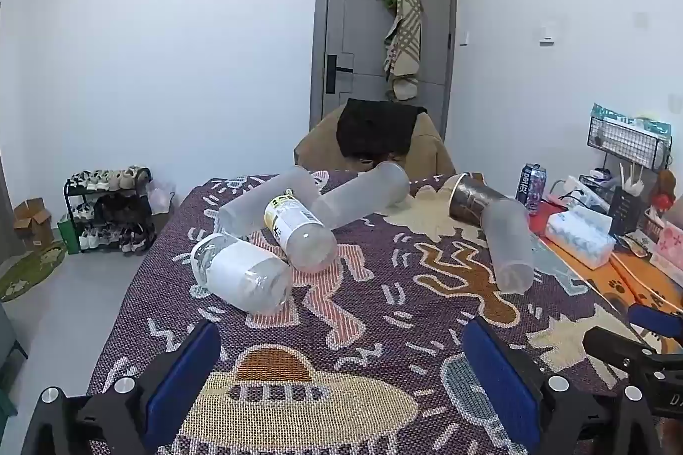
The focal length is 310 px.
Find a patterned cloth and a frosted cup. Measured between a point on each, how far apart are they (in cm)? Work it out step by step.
Patterned cloth: at (341, 418), depth ≈ 21.8 cm
Frosted cup: at (372, 191), depth ≈ 54.5 cm
Difference across the image ≈ 23.5 cm
Depth difference = 54.5 - 21.8 = 32.7 cm
Distance = sqrt(difference across the image^2 + depth difference^2) = sqrt(23.5^2 + 32.7^2) = 40.3 cm
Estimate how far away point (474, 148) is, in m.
1.63
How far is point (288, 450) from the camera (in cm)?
18.8
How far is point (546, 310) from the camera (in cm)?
33.6
